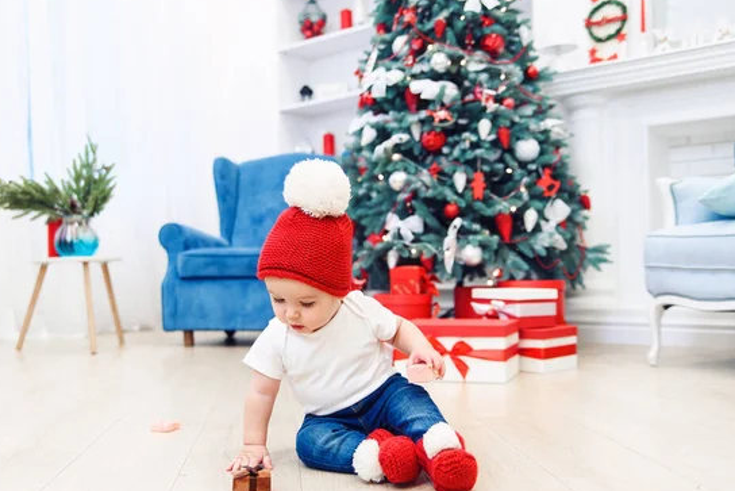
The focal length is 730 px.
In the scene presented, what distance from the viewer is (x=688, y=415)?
1640 mm

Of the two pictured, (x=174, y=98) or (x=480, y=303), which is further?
(x=174, y=98)

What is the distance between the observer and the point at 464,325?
7.48 ft

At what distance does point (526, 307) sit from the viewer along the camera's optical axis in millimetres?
2486

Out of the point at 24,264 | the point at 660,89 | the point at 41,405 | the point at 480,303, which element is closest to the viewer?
the point at 41,405

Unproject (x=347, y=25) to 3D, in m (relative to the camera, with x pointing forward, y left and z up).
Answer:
(4.36, 0.12, 1.32)

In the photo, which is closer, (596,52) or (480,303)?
(480,303)

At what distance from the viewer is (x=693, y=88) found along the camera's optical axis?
315 centimetres

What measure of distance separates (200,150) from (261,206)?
993 millimetres

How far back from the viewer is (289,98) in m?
4.65

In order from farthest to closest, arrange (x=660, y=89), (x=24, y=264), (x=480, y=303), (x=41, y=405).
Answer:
(x=24, y=264) → (x=660, y=89) → (x=480, y=303) → (x=41, y=405)

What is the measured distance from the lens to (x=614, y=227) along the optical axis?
335cm

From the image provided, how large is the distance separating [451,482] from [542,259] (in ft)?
6.93

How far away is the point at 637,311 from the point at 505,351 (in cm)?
127

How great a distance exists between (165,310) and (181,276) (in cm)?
18

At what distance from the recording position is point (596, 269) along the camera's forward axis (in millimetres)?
3148

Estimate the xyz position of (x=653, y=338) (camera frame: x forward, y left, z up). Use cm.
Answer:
(246, -97, -32)

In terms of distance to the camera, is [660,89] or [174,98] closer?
[660,89]

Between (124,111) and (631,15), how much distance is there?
9.13 feet

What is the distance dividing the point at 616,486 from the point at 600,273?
2.34 meters

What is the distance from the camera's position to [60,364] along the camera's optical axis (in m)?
2.86

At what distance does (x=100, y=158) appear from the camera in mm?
4186

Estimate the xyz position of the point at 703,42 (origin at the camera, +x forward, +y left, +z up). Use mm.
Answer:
(3067, -1421, 858)
